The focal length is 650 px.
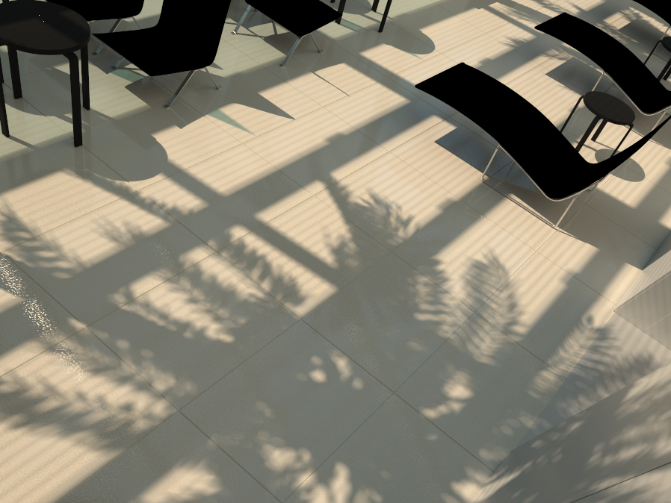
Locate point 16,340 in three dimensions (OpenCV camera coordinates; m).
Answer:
(-1.88, 0.52, 3.77)

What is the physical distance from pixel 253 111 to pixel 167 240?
1966 mm

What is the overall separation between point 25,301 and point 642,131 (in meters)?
7.05

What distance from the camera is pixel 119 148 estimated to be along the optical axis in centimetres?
532

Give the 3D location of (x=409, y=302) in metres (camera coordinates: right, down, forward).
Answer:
(0.55, 0.38, 4.88)

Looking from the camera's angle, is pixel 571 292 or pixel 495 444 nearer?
pixel 495 444

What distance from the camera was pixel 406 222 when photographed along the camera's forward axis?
5597 millimetres

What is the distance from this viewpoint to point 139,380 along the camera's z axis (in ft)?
12.4

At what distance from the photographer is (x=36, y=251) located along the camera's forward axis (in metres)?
4.32

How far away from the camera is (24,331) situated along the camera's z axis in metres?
3.83

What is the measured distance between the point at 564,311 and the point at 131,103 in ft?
13.2

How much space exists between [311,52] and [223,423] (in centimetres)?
477

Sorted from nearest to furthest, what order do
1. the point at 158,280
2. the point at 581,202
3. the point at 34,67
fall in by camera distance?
the point at 158,280
the point at 34,67
the point at 581,202

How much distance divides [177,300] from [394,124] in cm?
328

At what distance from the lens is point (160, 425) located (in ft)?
11.8

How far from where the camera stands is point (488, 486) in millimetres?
3749

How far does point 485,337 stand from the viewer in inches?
189

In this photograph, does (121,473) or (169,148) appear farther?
(169,148)

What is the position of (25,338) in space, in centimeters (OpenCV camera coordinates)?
(-184, 51, 380)

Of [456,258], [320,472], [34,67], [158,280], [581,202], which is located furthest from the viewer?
[581,202]

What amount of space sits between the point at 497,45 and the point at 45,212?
6.22 metres

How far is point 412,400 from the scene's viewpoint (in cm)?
420

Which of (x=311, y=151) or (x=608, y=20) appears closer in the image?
(x=311, y=151)
